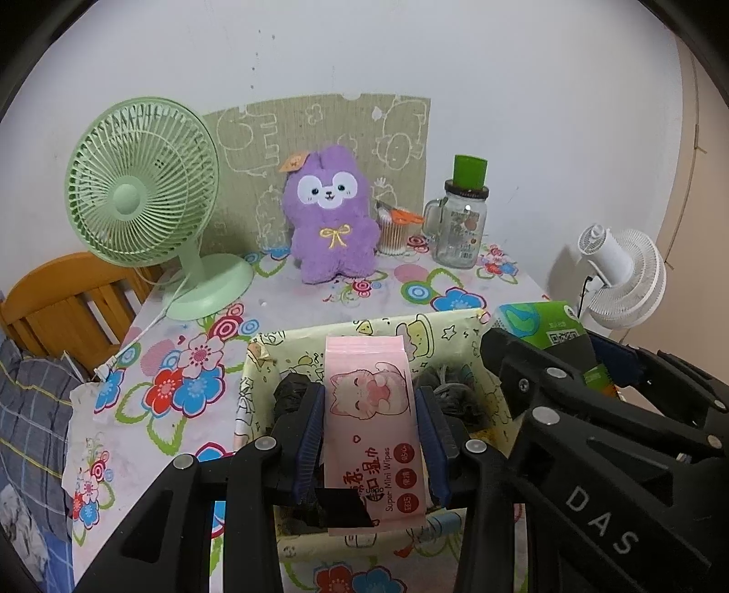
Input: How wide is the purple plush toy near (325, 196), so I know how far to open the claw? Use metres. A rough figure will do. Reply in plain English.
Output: The purple plush toy near (325, 196) is approximately 0.12m in width.
